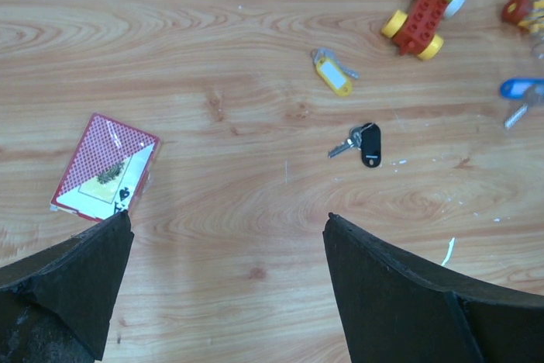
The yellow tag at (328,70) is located 270mm from the end effector's fingertips.
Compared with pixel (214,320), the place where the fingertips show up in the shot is higher.
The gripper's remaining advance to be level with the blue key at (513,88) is 247mm.
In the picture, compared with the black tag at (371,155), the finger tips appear lower.
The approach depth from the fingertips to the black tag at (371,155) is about 162mm.
